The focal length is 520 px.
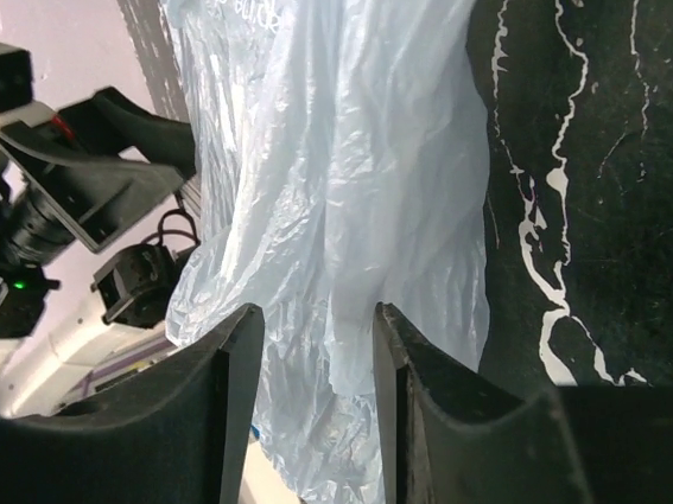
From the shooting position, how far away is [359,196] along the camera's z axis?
15.4cm

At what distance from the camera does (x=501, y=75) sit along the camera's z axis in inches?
5.64

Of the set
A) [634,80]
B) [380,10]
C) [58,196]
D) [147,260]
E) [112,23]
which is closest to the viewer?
[634,80]

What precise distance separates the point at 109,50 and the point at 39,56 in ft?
0.302

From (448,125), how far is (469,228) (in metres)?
0.039

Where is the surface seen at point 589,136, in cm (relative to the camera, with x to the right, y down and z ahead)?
(6.2, -2.8, 12.6)

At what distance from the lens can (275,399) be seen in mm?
195

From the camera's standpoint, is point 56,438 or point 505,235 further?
point 505,235

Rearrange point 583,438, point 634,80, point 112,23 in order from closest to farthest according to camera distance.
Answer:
point 583,438 < point 634,80 < point 112,23

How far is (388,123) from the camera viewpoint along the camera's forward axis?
146 millimetres

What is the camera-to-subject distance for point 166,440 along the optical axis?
0.218ft

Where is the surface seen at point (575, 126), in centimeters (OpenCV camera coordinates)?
(6.0, -3.2, 12.8)

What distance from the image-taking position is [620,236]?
0.423 feet

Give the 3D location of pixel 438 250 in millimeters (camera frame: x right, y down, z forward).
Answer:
(34, 0, 172)

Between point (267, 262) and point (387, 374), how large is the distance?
0.095 metres

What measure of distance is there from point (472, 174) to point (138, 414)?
128 mm

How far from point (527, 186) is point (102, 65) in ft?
2.507

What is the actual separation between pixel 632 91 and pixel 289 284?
12.2 cm

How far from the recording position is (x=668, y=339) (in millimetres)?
128

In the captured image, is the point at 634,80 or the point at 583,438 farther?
the point at 634,80

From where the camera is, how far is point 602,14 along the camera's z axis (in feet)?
0.364

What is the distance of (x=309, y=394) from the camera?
194 mm

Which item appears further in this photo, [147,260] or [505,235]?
[147,260]
